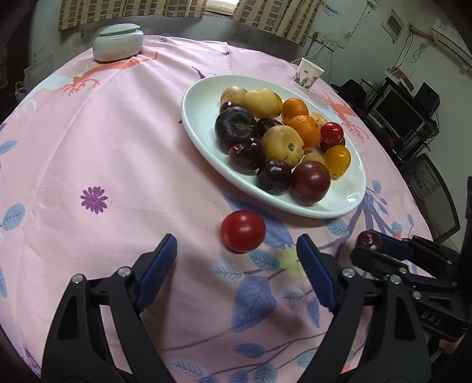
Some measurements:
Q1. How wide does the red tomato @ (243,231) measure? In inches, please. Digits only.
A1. 1.3

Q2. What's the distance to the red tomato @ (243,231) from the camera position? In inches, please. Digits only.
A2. 4.6

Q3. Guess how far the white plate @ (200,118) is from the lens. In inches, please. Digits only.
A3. 7.5

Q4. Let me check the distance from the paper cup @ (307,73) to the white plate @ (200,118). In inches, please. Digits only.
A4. 14.8

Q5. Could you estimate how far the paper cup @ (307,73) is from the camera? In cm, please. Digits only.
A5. 38.5

